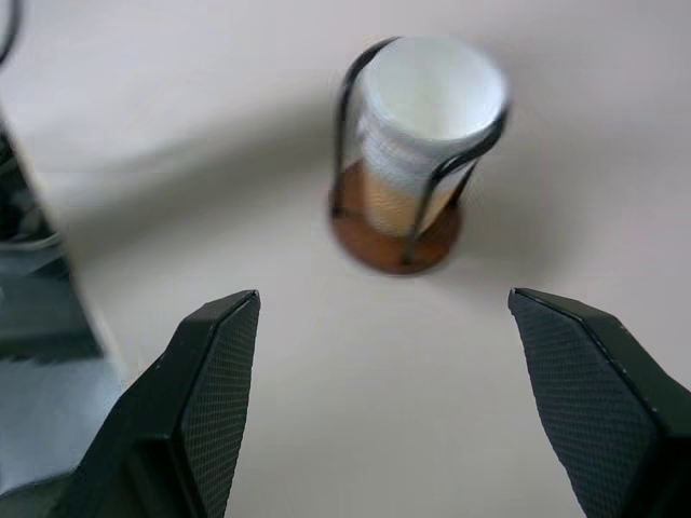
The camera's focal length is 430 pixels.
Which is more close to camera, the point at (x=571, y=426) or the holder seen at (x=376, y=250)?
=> point at (x=571, y=426)
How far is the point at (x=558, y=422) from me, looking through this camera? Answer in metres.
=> 0.082
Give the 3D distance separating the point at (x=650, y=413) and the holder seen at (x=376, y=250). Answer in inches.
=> 10.3
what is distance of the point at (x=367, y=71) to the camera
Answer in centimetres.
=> 21.8
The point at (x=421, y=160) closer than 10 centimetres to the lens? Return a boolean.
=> false
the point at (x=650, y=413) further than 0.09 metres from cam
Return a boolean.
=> false
